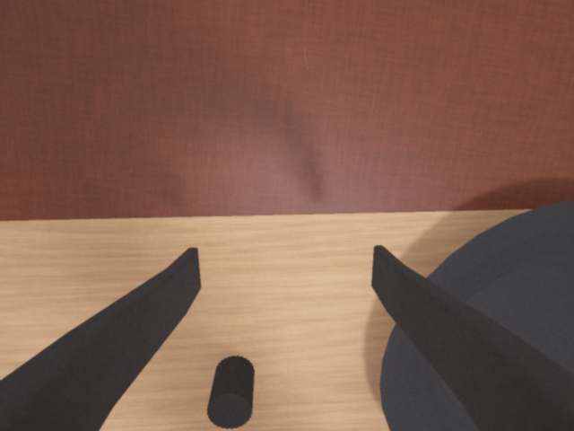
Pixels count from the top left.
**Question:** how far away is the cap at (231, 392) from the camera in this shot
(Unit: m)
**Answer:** roughly 0.180 m

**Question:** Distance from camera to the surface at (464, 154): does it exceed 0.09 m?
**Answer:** yes

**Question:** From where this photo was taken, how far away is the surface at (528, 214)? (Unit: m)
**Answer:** roughly 0.172 m

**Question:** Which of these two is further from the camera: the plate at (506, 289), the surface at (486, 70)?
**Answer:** the plate at (506, 289)

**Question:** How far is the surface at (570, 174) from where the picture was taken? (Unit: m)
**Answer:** roughly 0.190 m

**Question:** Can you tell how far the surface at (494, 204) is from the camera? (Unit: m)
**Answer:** roughly 0.192 m

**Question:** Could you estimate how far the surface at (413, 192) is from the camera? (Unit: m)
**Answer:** roughly 0.187 m

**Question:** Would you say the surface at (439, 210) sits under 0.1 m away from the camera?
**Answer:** no

